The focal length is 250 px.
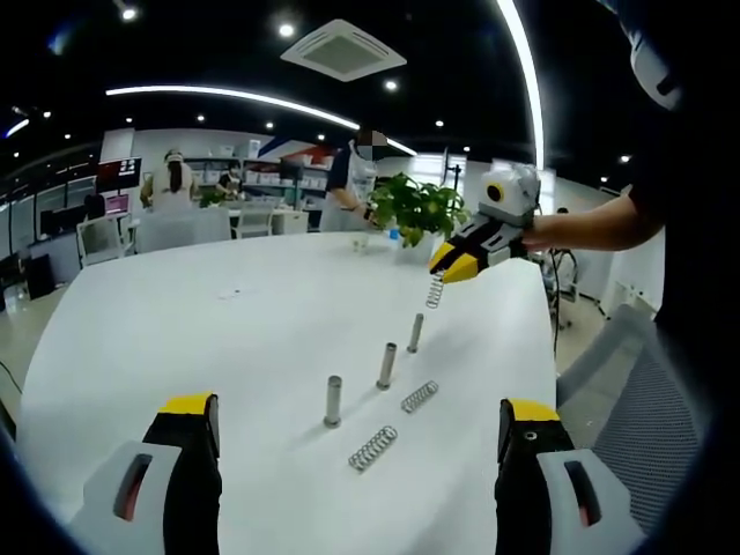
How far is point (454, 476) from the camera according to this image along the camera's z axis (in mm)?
152

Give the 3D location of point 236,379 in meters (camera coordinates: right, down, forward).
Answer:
(-0.146, 0.108, 0.240)

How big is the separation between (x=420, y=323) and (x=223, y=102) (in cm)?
534.5

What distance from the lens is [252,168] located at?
4.328 metres

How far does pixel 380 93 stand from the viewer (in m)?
3.079

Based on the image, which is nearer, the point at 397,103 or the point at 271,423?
the point at 271,423

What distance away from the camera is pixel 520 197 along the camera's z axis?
24.1cm

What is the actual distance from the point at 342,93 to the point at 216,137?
274.3 centimetres

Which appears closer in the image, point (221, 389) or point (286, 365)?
point (221, 389)

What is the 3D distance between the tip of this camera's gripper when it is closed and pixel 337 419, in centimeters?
11.4

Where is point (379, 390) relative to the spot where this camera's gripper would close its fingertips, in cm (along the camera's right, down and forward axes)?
(1.6, 6.1, 14.7)

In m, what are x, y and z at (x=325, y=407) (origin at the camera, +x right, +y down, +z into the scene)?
(-0.039, 0.125, 0.227)

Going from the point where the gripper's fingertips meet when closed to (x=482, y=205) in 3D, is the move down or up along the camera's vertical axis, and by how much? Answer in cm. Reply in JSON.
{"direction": "up", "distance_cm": 17.2}

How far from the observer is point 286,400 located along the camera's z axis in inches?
8.94

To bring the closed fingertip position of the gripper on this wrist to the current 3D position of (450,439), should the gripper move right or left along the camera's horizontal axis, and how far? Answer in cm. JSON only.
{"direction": "right", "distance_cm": 8.2}

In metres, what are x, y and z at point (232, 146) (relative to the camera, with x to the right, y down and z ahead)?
(-2.746, -2.955, 3.996)

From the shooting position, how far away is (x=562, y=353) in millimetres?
1834

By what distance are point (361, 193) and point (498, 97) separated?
2.979 meters

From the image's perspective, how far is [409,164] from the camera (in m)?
5.201

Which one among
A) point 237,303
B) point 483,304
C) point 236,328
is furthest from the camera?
point 483,304

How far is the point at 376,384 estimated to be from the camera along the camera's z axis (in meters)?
0.270

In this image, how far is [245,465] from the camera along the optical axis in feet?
0.470

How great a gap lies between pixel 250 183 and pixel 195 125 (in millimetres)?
1900

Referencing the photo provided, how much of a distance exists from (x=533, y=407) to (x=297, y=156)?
5.963 m

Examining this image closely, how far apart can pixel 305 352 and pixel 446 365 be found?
0.196m

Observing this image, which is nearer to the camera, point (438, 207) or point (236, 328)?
point (236, 328)

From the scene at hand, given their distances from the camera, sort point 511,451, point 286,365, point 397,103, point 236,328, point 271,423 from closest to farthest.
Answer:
point 511,451 < point 271,423 < point 286,365 < point 236,328 < point 397,103
